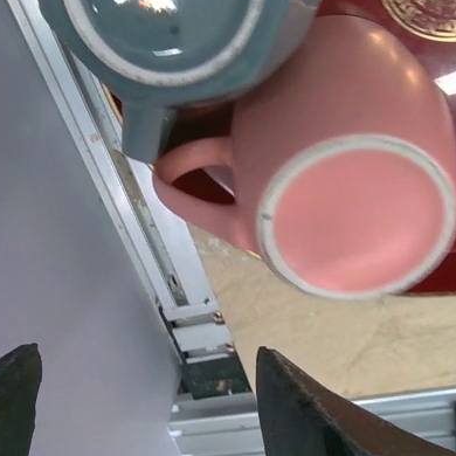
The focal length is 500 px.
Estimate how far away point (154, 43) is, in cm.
11.7
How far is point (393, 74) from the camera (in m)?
0.155
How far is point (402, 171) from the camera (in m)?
0.135
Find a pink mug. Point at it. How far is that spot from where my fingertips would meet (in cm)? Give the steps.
Where the fingertips would meet: pixel (147, 357), depth ~ 14.8 cm
Pink mug: pixel (337, 150), depth ~ 13.5 cm
Ahead = object depth - fingertip depth = 13.5 - 14.8 = -1.3 cm
Right of the fingertips ~ 5.2 cm
Down from the fingertips ~ -5.8 cm
Distance = sqrt(ahead**2 + right**2 + down**2) = sqrt((-1.3)**2 + 5.2**2 + (-5.8)**2) = 7.9 cm
